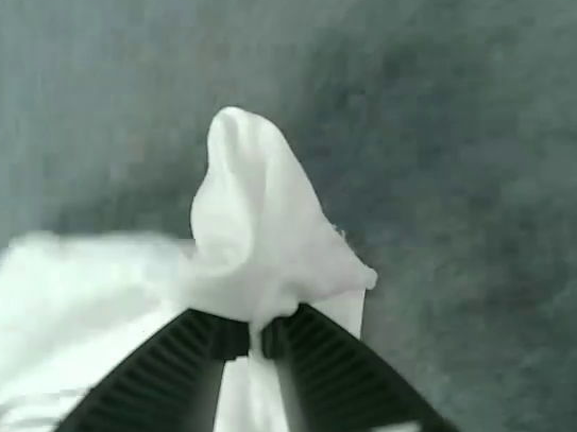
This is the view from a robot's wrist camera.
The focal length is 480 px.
### How far away from the viewer does pixel 236,102 sit?
Approx. 25.9 cm.

### What's the depth of pixel 349,152 in this frame?
Approx. 25.0 cm.

### Kindly provide the distance between pixel 349,152 and pixel 265,107.
Approx. 5.1 cm.

### How far from pixel 120,207 is pixel 233,37?
Approx. 11.3 cm.

### Work out how far pixel 575,79 is from the camera's viewpoint.
Approx. 23.2 cm.

